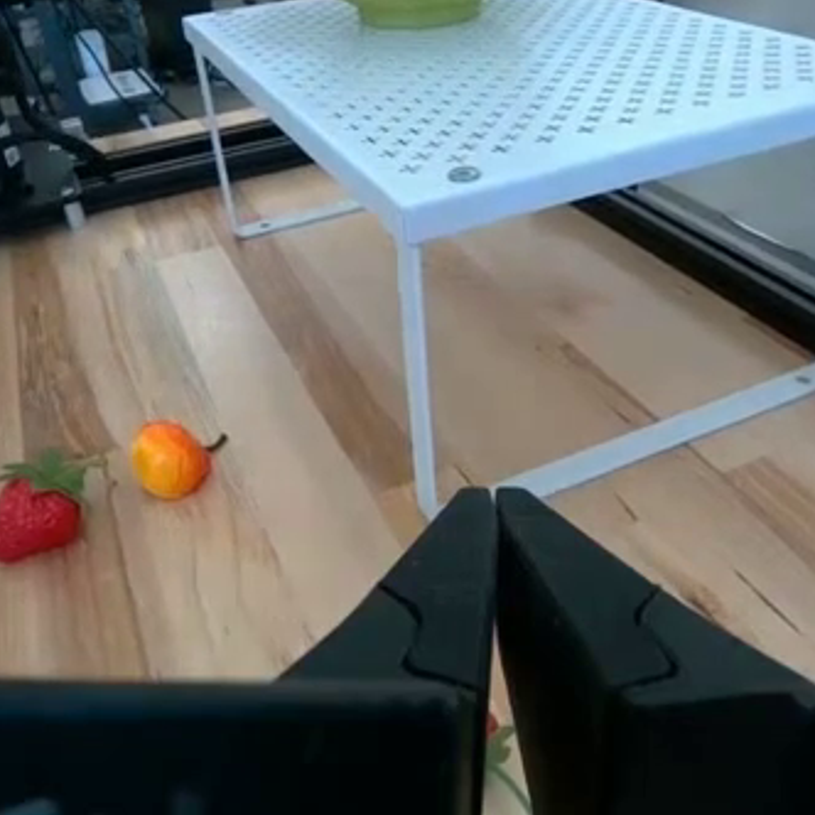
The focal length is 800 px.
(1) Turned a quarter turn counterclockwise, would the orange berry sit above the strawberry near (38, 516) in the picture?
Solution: yes
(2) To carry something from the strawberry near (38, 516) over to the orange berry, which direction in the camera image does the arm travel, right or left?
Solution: right
